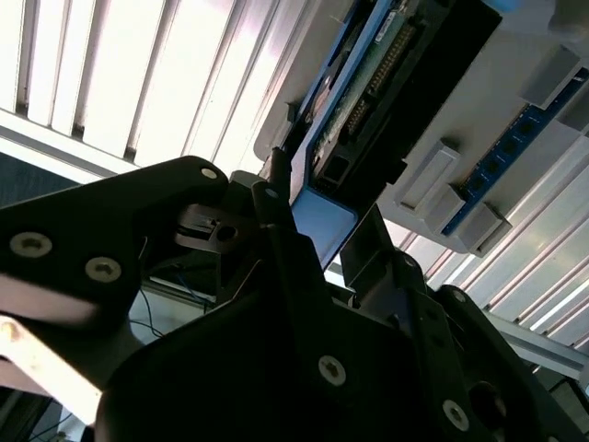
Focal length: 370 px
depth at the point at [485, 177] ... 26 centimeters
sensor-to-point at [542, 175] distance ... 28 centimeters
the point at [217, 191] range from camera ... 10 centimeters
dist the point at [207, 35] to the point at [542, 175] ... 26 centimeters
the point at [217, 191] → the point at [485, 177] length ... 22 centimeters
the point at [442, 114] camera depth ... 25 centimeters
